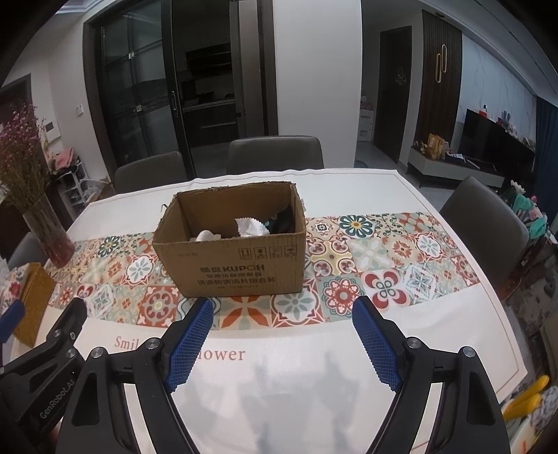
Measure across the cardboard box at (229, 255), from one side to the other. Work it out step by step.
True size ≈ 20.6 cm
Opposite edges: (226, 186), (232, 295)
Size in the image = sqrt((232 - 226)^2 + (295 - 186)^2) = 109 px
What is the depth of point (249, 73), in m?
1.244
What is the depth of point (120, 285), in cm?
40.9
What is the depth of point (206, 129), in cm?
311.2
